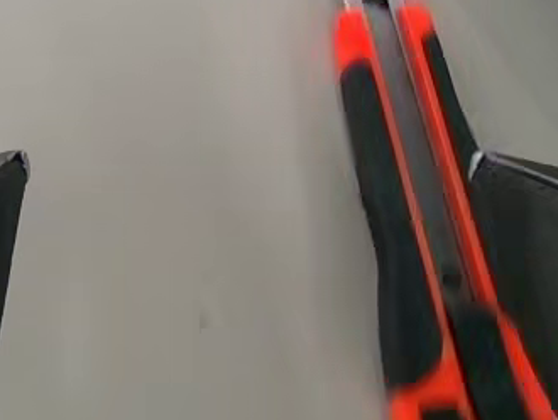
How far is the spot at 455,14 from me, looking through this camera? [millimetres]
206 mm.
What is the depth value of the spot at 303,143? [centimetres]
18.9 cm.
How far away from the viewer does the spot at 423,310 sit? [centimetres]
16.4 cm.
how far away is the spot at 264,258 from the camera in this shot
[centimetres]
17.7 cm.
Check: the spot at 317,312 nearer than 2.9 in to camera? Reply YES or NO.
NO.
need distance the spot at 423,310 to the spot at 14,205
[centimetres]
10.2 cm.
